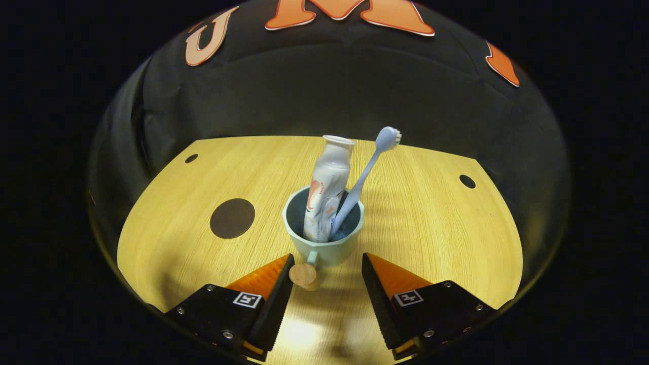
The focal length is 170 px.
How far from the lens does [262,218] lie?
0.785 feet

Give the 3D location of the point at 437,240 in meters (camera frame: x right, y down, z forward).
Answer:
(0.176, 0.096, 0.196)

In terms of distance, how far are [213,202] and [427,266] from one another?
0.39 meters

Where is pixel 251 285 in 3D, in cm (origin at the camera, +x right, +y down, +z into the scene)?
(-5.3, 7.9, 8.5)

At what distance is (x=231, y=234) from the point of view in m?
0.21

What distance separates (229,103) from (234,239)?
43.8 centimetres

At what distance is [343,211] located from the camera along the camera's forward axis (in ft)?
0.48

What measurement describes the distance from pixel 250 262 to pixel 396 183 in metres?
0.29

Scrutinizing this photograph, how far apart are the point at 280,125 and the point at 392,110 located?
1.010 feet

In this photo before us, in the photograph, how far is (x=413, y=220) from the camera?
0.752 feet

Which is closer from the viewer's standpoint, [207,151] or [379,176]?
[379,176]

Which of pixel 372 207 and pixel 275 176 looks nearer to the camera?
pixel 372 207

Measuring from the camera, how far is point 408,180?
0.30 metres

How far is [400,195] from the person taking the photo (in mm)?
270

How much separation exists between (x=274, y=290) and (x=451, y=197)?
347mm

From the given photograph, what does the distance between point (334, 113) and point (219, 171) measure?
0.33 m

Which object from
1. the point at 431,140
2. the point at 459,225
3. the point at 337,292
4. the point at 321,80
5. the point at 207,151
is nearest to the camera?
the point at 337,292

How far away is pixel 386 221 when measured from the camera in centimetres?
23.2

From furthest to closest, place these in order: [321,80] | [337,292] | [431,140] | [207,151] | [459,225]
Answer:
[207,151], [431,140], [321,80], [459,225], [337,292]

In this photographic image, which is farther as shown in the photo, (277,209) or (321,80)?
(321,80)

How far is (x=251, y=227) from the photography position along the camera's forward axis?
0.737 ft

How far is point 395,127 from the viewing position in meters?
0.36

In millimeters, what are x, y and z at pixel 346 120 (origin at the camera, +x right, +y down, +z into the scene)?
(51, -189, 376)
